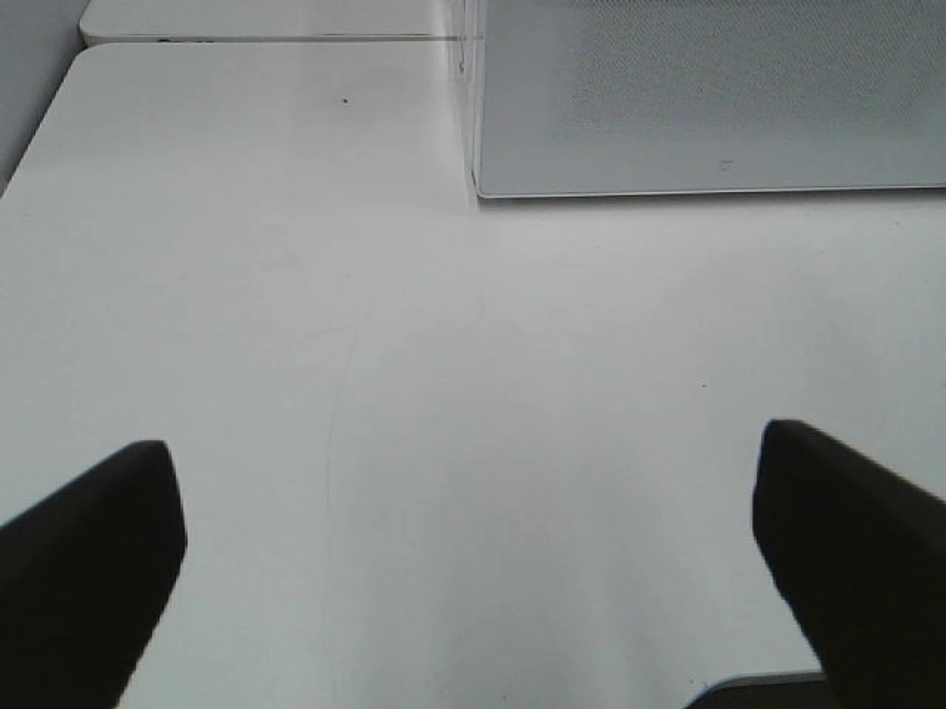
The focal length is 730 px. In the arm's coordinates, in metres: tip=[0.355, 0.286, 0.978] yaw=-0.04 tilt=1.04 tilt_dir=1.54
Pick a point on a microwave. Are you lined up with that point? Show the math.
Microwave: pixel (599, 96)
Going straight down, the gripper lands: below the image
Error right in the image: about 0.085 m
Error up in the image: about 0.357 m
Image right, in the arm's axes = (cos(yaw), sin(yaw)) = (cos(-0.04), sin(-0.04)) = (0.999, -0.040)
Image up, in the arm's axes = (-sin(yaw), cos(yaw)) = (0.040, 0.999)
Move = error right * image right + error up * image up = 0.085 * (0.999, -0.040) + 0.357 * (0.040, 0.999) = (0.099, 0.353) m
New position = tip + move = (0.355, 0.286) + (0.099, 0.353) = (0.454, 0.639) m
Length of the move = sqrt(0.099^2 + 0.353^2) = 0.367 m
Lined up (within 0.02 m)? 0.367 >= 0.02, so no
